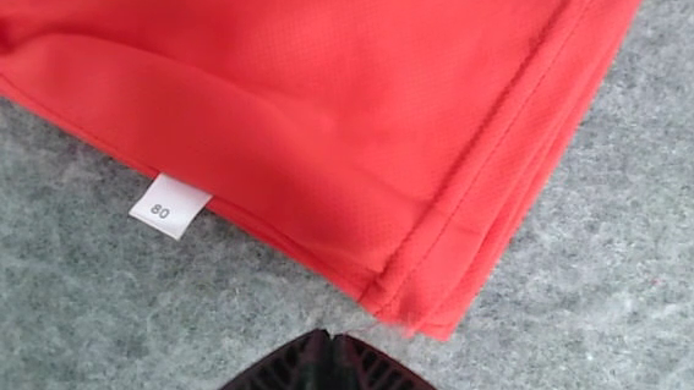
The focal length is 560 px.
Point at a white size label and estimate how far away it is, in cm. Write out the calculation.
Pixel: (169, 203)
Edges: (144, 192), (193, 218)
Apparent span = sqrt((193 - 144)^2 + (218 - 192)^2) = 55 px
Physical span ≈ 1.6 cm
Depth = focal length * physical span / apparent span = 560 * 1.6 / 55 = 16.3 cm
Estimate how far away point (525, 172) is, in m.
0.17
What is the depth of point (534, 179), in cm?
17.0
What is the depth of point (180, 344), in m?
0.17
